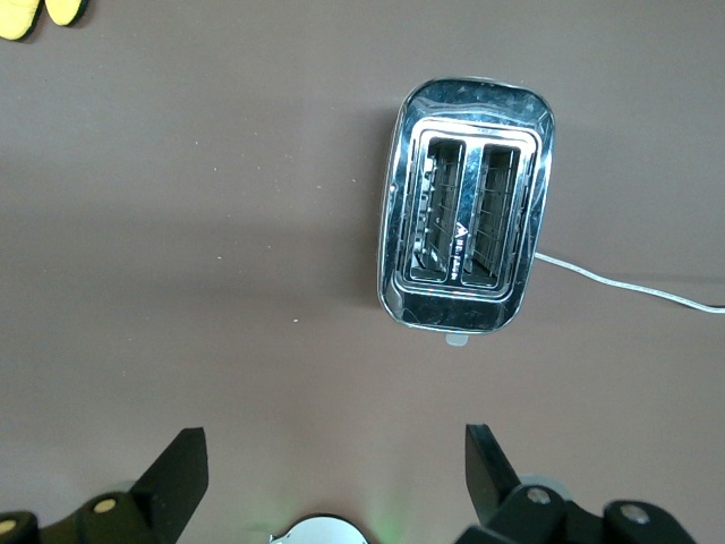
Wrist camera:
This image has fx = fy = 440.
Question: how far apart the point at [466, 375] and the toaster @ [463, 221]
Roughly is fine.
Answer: Around 31 centimeters

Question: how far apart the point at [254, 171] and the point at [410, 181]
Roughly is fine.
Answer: Around 26 centimeters

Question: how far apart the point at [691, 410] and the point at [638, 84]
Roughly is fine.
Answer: Around 49 centimeters

